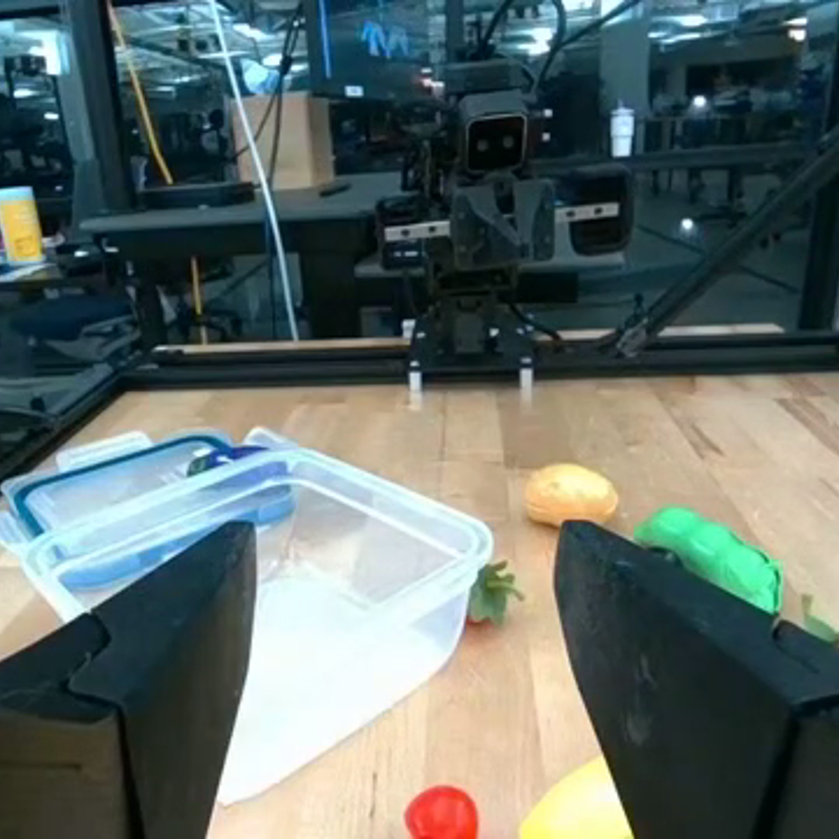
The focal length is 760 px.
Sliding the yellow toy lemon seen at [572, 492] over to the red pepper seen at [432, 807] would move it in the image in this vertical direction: down.
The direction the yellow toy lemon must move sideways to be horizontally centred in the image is left.
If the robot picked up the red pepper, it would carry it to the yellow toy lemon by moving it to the right in the frame.
